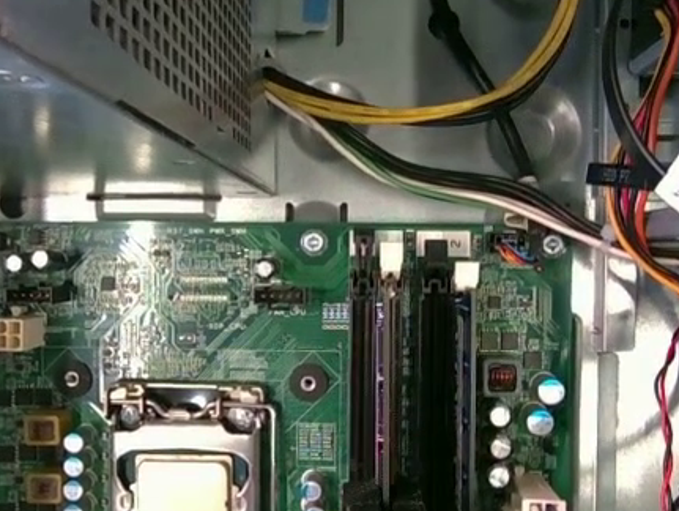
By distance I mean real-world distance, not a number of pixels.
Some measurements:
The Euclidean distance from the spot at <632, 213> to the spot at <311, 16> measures 5 inches.
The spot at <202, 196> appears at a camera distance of 8 inches.
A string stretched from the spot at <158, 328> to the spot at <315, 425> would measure 2 inches.
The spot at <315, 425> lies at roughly 8 inches from the camera.
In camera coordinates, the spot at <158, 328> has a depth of 8 inches.
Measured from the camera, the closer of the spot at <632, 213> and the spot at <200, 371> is the spot at <632, 213>.
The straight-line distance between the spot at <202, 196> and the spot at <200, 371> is 2 inches.
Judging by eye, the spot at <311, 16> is 8 inches from the camera.
